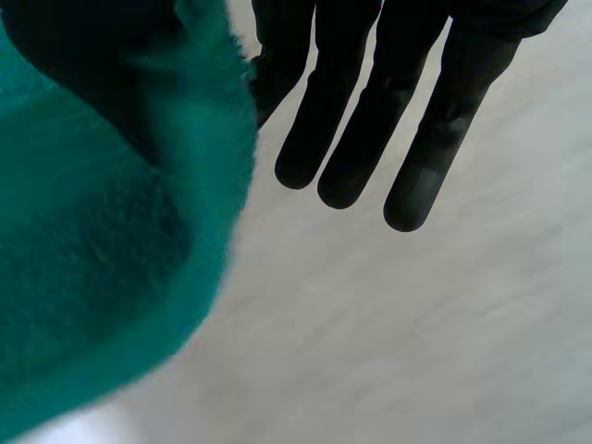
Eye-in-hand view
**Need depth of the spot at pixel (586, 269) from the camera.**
50.6cm.

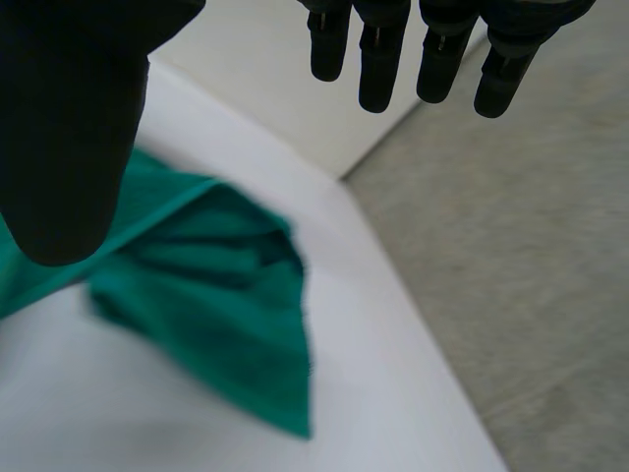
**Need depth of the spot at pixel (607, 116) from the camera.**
56.6cm.

